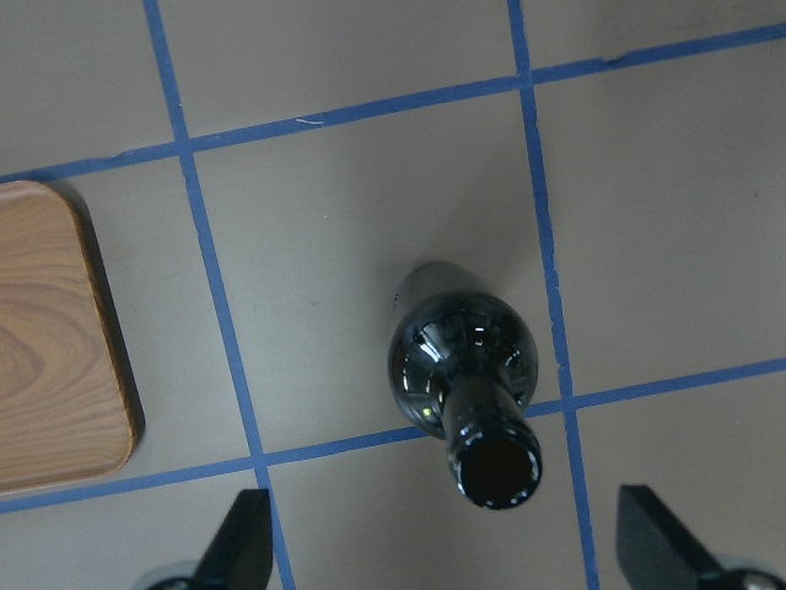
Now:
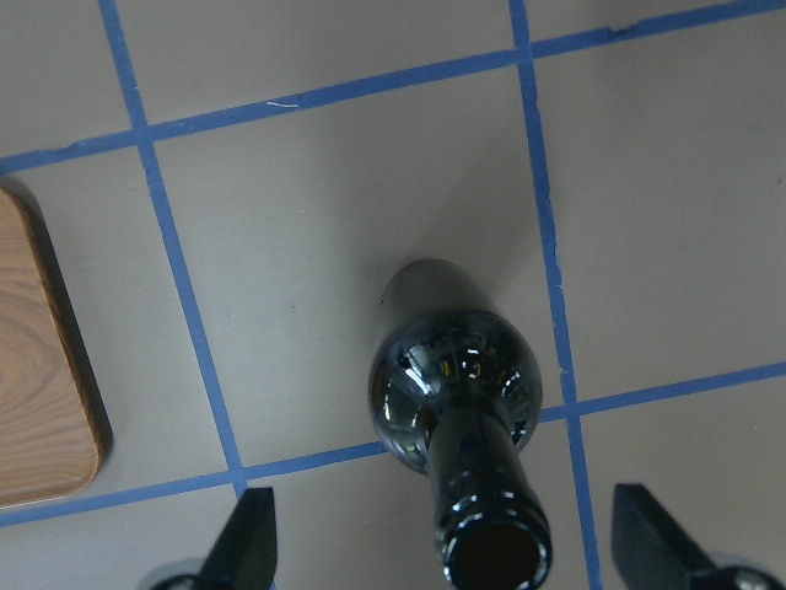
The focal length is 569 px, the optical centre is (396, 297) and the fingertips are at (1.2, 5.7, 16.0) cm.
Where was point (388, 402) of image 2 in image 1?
[406, 375]
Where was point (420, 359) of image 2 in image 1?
[432, 335]
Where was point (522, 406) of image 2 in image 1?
[520, 379]
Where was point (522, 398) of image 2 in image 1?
[521, 373]
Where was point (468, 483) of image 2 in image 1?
[473, 416]
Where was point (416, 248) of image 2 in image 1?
[427, 252]
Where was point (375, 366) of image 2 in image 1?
[393, 346]
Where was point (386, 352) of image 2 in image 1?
[402, 332]
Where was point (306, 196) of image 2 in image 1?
[328, 203]
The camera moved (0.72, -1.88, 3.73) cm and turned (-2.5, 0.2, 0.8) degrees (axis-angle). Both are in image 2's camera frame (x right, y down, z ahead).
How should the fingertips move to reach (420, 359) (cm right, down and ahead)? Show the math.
Same point in image 1: (432, 335)
Lens distortion: small
Corrected for the turn = (432, 335) rotated by (2.5, -0.2, -0.8) degrees = (430, 310)
Parallax in y = 310 - 359 = -49 px
Pixels from centre = 310 - 297 = 13 px
Depth = (focal length * move down - pixels from centre * move ahead) / parallax = (569 * (-1.88) - 13 * 3.73) / (-49) = (-1069.72 - 48.49) / (-49) = -1118.21 / (-49) = 22.8 cm
Right of the camera = (x - centre x) * depth / focal length = (420 - 396) * 22.8 / 569 = 1.0 cm
Down from the camera = (y - centre y) * depth / focal length = (359 - 297) * 22.8 / 569 = 2.5 cm
Offset = (right, down, depth) - fingertips = (1.0, 2.5, 22.8) - (1.2, 5.7, 16.0) = (-0.2, -3.2, 6.8) cm
If I closed now, would that point be between the fingertips? no
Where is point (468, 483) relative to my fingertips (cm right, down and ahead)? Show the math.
Same point in image 1: (473, 416)
Lens distortion: small
Corrected for the turn = (473, 416) rotated by (2.5, -0.2, -0.8) degrees = (472, 389)
Parallax in y = 389 - 483 = -94 px
Pixels from centre = 389 - 297 = 92 px
Depth = (focal length * move down - pixels from centre * move ahead) / parallax = (569 * (-1.88) - 92 * 3.73) / (-94) = (-1069.72 - 343.16) / (-94) = -1412.88 / (-94) = 15.0 cm
Right of the camera = (x - centre x) * depth / focal length = (468 - 396) * 15.0 / 569 = 1.9 cm
Down from the camera = (y - centre y) * depth / focal length = (483 - 297) * 15.0 / 569 = 4.9 cm
Offset = (right, down, depth) - fingertips = (1.9, 4.9, 15.0) - (1.2, 5.7, 16.0) = (0.7, -0.8, -1.0) cm
If I closed now, would that point be between the fingertips? yes
